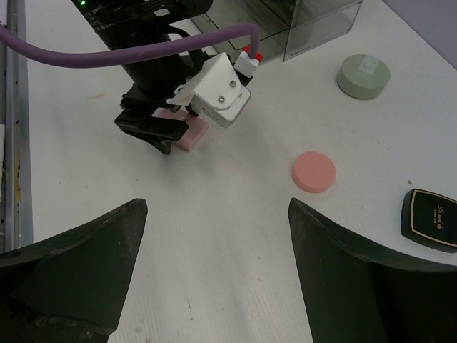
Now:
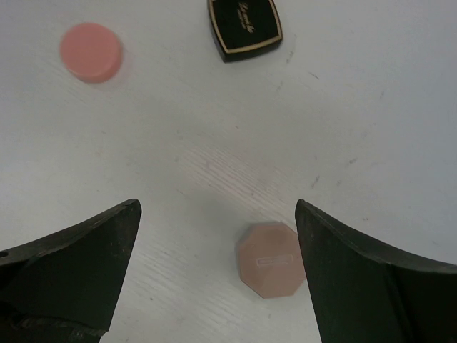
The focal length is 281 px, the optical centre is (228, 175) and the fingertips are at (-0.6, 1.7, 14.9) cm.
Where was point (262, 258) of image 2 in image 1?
out of view
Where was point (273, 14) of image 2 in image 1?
out of view
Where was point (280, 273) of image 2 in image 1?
out of view
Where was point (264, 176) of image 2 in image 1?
out of view
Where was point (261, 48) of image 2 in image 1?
[440, 244]
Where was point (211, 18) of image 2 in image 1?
[411, 202]
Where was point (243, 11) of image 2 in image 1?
[439, 211]
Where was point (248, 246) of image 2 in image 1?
out of view
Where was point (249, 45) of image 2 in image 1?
[432, 237]
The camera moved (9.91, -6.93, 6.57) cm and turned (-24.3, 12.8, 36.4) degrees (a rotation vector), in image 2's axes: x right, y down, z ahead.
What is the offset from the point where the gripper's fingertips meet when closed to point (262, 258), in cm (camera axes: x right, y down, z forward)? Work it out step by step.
Match in image 1: out of view, so can't triangulate
Estimated depth ≈ 24.9 cm
Right of the camera = (x − centre x) × depth ÷ focal length = (262 − 228) × 24.9 ÷ 281 = 3.0 cm
Down from the camera = (y − centre y) × depth ÷ focal length = (258 − 175) × 24.9 ÷ 281 = 7.4 cm
From the fingertips = (right, down, depth) − fingertips = (3.0, 7.4, 24.9) − (-0.6, 1.7, 14.9) = (3.6, 5.7, 10.0) cm
Between the fingers? no
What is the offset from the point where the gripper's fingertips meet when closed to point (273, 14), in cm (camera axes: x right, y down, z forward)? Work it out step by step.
Match in image 1: out of view, so can't triangulate
Estimated depth ≈ 27.4 cm
Right of the camera ≈ 4.5 cm
Down from the camera ≈ -15.9 cm
From the fingertips = (right, down, depth) − fingertips = (4.5, -15.9, 27.4) − (-0.6, 1.7, 14.9) = (5.1, -17.6, 12.5) cm
Between the fingers? no
